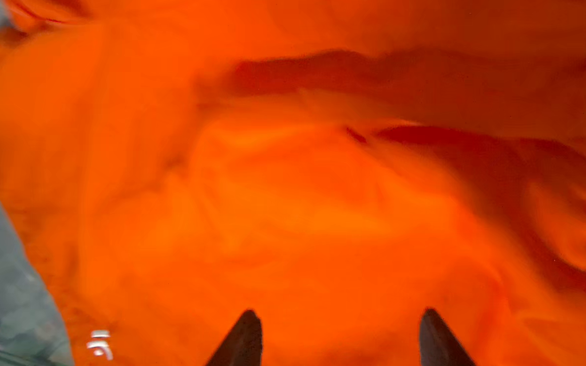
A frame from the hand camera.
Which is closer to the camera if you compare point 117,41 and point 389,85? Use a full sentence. Between point 117,41 and point 389,85, the lens is nearest to point 389,85.
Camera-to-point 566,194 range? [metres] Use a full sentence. The distance from the camera to point 566,194 is 0.108 m.
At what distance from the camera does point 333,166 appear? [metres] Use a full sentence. Point 333,166 sits 0.138 m from the camera.
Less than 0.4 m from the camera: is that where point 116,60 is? Yes.
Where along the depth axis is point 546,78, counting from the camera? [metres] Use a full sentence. The range from the camera to point 546,78 is 0.096 m.
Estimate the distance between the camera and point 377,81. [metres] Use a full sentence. The scene depth at point 377,81 is 0.120 m.
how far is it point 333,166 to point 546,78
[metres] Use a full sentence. Going straight from point 333,166 to point 546,78 covers 0.081 m.
